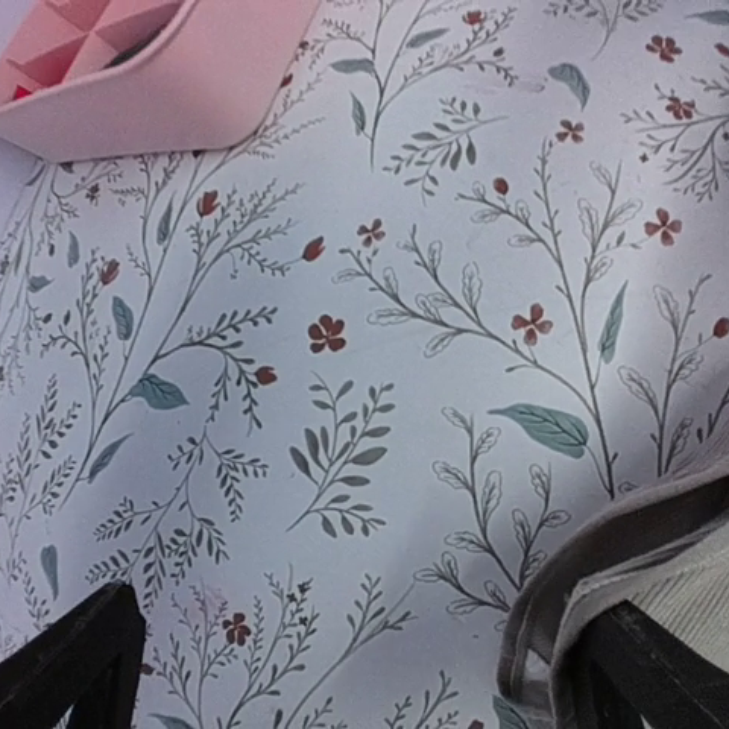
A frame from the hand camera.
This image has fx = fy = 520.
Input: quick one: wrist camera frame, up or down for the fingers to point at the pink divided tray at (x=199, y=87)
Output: Up
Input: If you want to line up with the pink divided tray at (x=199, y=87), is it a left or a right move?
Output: Left
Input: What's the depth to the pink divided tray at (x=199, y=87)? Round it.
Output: 20 centimeters
